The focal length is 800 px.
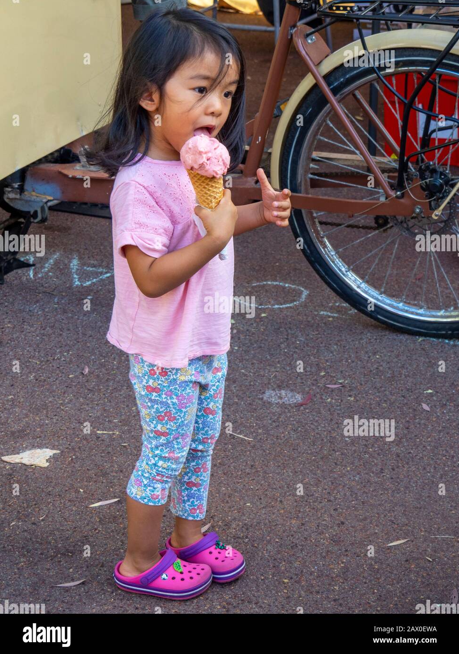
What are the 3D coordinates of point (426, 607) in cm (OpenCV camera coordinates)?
(53, 75, 214)

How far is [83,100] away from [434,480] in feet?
7.83

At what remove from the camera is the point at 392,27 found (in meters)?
6.48

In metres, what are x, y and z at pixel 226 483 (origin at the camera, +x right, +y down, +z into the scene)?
(-0.01, 0.51, 2.58)

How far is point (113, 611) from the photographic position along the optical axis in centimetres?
210

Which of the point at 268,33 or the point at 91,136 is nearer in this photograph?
the point at 91,136

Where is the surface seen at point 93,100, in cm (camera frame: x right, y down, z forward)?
(-66, -110, 388)

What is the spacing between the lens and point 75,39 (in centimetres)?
364

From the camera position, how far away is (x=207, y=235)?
1.70 m

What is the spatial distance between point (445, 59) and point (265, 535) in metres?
1.92

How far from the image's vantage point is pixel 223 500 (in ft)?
8.24

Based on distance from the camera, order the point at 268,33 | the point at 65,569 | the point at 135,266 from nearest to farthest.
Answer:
the point at 135,266, the point at 65,569, the point at 268,33

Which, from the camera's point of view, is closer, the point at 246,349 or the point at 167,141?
the point at 167,141

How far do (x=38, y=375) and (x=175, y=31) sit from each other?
175 cm

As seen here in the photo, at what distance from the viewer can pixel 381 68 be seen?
10.3 ft

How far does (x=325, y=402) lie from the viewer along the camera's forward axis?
303 centimetres

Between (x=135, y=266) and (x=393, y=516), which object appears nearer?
(x=135, y=266)

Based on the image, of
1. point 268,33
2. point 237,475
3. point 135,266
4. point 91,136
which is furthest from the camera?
point 268,33

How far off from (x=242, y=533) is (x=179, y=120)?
125 cm

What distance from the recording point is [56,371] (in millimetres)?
3180

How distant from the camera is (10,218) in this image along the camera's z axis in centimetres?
374

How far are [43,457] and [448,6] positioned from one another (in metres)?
2.32
